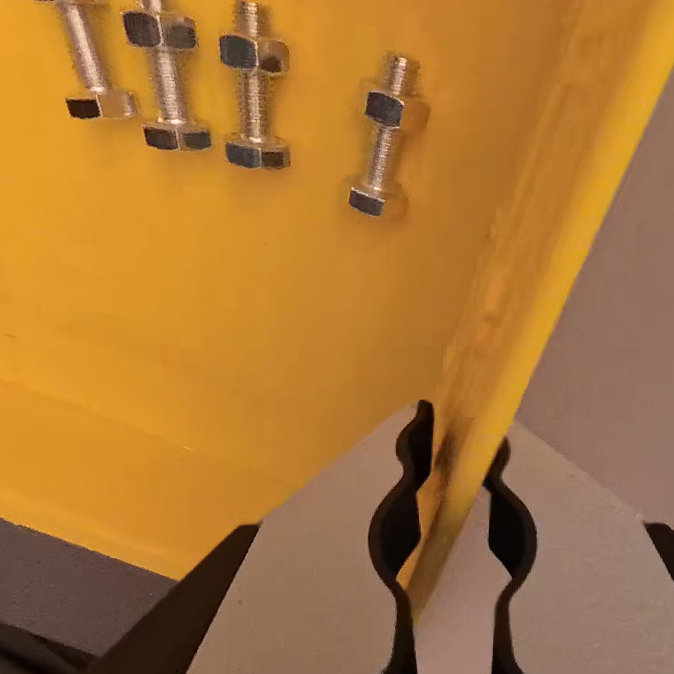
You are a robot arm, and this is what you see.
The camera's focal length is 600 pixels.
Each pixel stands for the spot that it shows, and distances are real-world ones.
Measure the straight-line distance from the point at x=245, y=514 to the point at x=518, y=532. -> 15.7 cm
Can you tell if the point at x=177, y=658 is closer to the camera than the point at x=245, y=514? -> yes
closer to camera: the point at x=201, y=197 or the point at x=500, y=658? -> the point at x=500, y=658
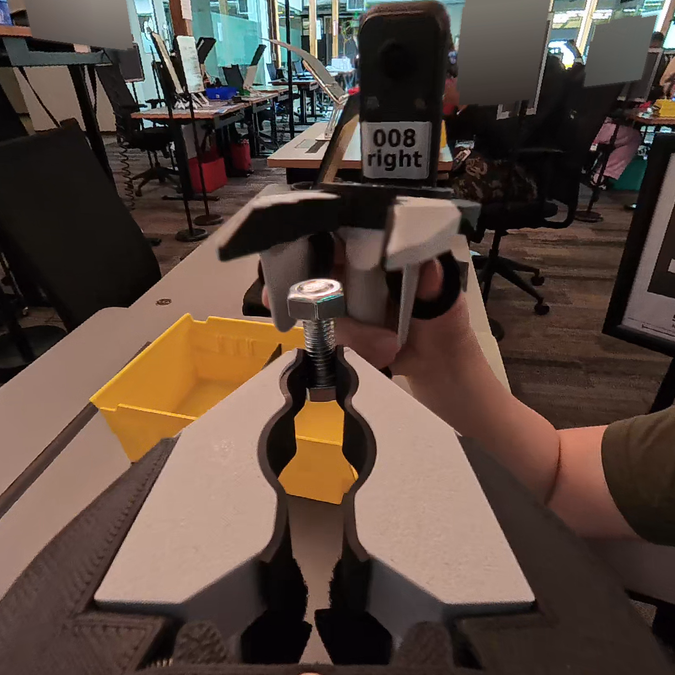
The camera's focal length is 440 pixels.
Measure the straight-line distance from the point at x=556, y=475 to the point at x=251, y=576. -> 39.2 cm
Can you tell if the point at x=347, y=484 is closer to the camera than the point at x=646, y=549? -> yes
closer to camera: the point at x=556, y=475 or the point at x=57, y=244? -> the point at x=556, y=475
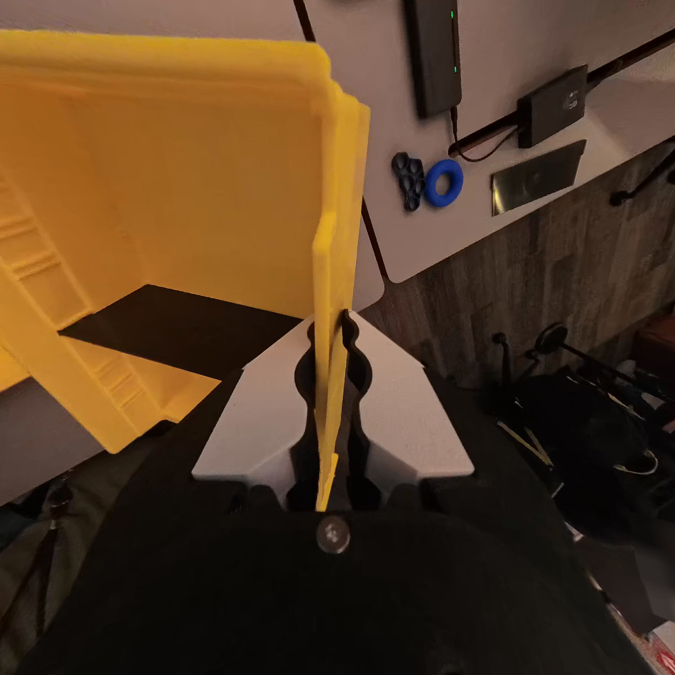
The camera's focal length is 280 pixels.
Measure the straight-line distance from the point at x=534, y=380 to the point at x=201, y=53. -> 171.9 cm
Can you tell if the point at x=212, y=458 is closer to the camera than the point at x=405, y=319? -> yes
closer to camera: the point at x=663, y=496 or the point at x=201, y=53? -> the point at x=201, y=53
